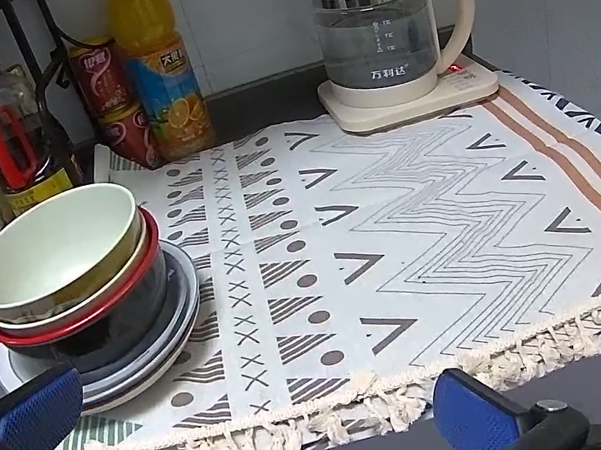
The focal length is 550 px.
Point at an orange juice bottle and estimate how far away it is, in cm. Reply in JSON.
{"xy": [140, 15], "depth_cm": 62.4}
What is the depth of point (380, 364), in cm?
39.5
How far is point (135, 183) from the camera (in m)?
0.703
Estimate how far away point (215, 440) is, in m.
0.389
